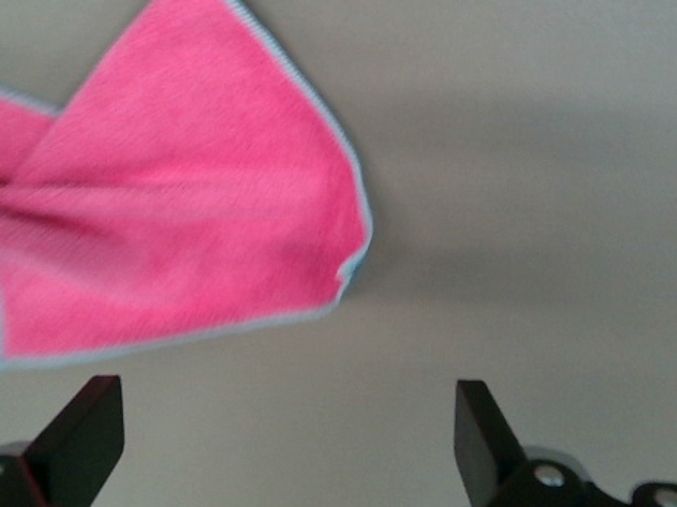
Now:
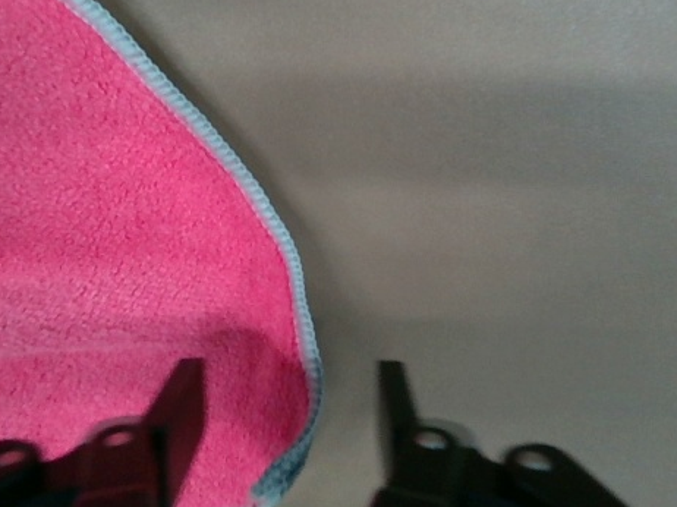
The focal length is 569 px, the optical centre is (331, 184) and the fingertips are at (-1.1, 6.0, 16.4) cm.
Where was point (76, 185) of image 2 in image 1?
[237, 124]
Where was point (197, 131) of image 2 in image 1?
[306, 96]
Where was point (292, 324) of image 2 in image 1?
[353, 201]
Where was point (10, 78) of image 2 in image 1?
[213, 66]
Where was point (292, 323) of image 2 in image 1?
[353, 200]
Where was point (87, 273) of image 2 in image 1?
[240, 173]
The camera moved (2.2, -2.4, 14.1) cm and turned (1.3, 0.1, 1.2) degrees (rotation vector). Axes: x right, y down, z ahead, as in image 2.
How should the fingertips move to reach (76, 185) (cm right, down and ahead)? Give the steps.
Match in image 1: (237, 124)
Lens distortion: small
With the camera's turn undone = (237, 124) rotated by (-1.3, -0.1, -1.2) degrees = (235, 139)
Shift in x = 235 - 76 = 159 px
Pixels from centre = 235 - 331 = -96 px
Depth = (focal length * move right - pixels from centre * move ahead) / shift = (569 * 2.2 - (-96) * 14.1) / 159 = (1251.8 - (-1353.6)) / 159 = 2605.4 / 159 = 16.4 cm
Right of the camera = (x - centre x) * depth / focal length = (76 - 331) * 16.4 / 569 = -7.3 cm
Down from the camera = (y - centre y) * depth / focal length = (185 - 184) * 16.4 / 569 = 0.0 cm
Offset = (right, down, depth) - fingertips = (-7.3, 0.0, 16.4) - (-1.1, 6.0, 16.4) = (-6.2, -6.0, 0.0) cm
Is that point where the fingertips would close? no
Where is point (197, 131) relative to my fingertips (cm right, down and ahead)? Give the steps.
Match in image 1: (306, 96)
Lens distortion: small
With the camera's turn undone = (306, 96) rotated by (-1.3, -0.1, -1.2) degrees = (303, 110)
Shift in x = 303 - 197 = 106 px
Pixels from centre = 303 - 331 = -28 px
Depth = (focal length * move right - pixels from centre * move ahead) / shift = (569 * 2.2 - (-28) * 14.1) / 106 = (1251.8 - (-394.8)) / 106 = 1646.6 / 106 = 15.5 cm
Right of the camera = (x - centre x) * depth / focal length = (197 - 331) * 15.5 / 569 = -3.7 cm
Down from the camera = (y - centre y) * depth / focal length = (131 - 184) * 15.5 / 569 = -1.4 cm
Offset = (right, down, depth) - fingertips = (-3.7, -1.4, 15.5) - (-1.1, 6.0, 16.4) = (-2.6, -7.4, -0.9) cm
Is that point where the fingertips would close? no
